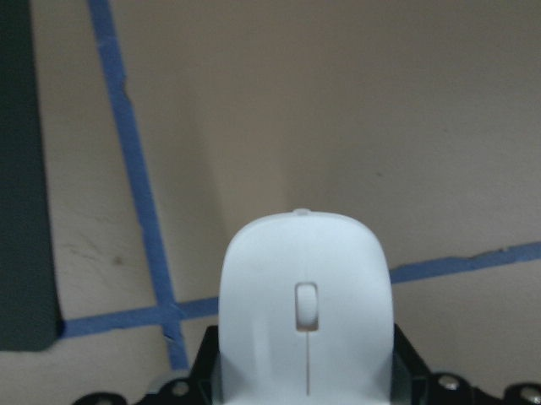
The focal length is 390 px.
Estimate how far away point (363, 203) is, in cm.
20.9
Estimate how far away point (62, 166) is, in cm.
19.4
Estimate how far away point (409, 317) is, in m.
0.22
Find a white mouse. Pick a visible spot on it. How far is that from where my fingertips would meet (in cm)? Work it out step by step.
Where the fingertips would meet: at (301, 343), depth: about 16.0 cm
White mouse: at (305, 329), depth: about 12.5 cm
Forward = object depth - fingertip depth = 12.5 - 16.0 = -3.5 cm
Right of the fingertips: about -0.1 cm
Down from the fingertips: about -1.7 cm
Total distance = sqrt(forward^2 + right^2 + down^2) = sqrt((-3.5)^2 + (-0.1)^2 + (-1.7)^2) = 3.9 cm
